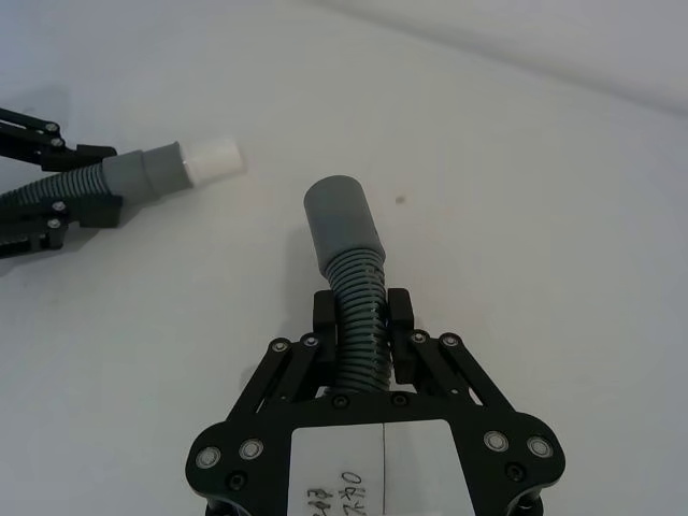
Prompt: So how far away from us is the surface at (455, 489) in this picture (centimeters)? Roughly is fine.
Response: Approx. 9 cm

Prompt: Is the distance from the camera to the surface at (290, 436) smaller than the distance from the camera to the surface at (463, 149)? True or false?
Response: True

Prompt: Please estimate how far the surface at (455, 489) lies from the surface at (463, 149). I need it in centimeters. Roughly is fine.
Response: Approx. 26 cm

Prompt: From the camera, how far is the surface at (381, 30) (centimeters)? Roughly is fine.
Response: Approx. 39 cm

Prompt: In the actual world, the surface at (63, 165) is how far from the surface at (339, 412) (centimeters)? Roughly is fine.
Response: Approx. 22 cm

